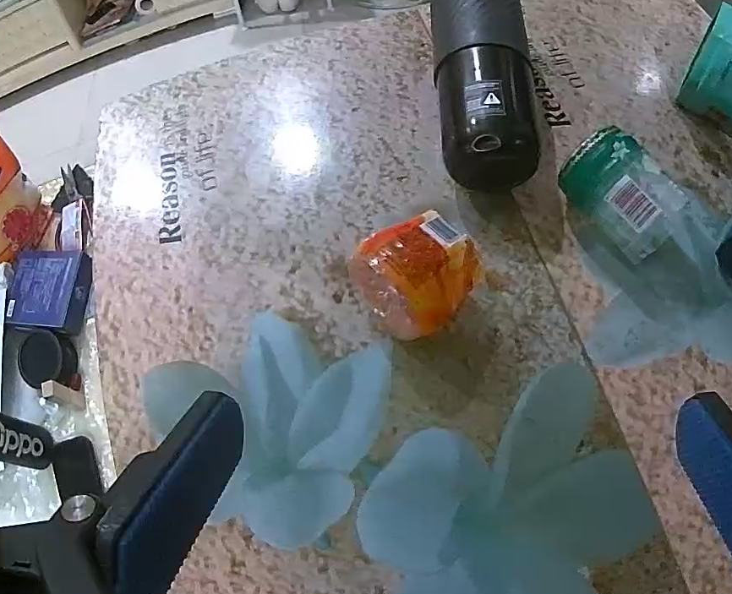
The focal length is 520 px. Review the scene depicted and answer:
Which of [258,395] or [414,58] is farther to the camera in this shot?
[414,58]

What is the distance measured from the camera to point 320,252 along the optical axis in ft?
1.179

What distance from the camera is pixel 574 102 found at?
38.7 cm

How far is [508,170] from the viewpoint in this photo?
0.324 meters

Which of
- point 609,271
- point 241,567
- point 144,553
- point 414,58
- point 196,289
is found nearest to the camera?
point 144,553

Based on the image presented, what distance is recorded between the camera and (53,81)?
5.187ft

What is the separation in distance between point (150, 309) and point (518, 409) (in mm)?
263

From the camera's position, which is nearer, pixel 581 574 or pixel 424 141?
pixel 581 574

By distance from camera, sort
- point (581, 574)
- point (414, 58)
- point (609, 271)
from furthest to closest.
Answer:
point (414, 58), point (609, 271), point (581, 574)

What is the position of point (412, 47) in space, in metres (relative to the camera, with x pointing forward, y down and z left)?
(0.426, -0.222, -0.036)

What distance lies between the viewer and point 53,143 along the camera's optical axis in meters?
1.463

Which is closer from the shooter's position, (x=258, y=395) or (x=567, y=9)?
(x=258, y=395)

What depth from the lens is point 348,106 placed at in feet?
1.332

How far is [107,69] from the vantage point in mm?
1558

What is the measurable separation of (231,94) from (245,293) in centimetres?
19.3

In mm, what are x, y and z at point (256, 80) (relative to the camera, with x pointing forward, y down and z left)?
(430, -188, 104)

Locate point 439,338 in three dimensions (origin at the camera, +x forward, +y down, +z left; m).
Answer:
(0.328, 0.027, -0.047)

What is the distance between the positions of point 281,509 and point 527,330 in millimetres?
193

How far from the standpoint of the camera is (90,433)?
0.627m

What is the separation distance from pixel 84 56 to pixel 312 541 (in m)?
1.879

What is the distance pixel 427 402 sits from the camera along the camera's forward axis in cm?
31.4

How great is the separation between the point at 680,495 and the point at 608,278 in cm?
15.8

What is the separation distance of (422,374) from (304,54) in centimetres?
30.6
